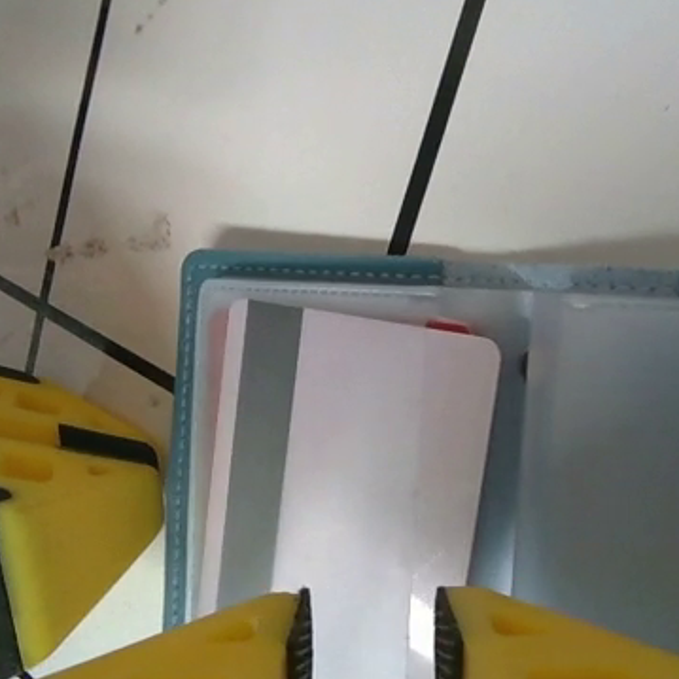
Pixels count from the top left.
how much distance between gripper fingers and the pale credit card at (377, 460)
In cm, please.
Answer:
4.0 centimeters.
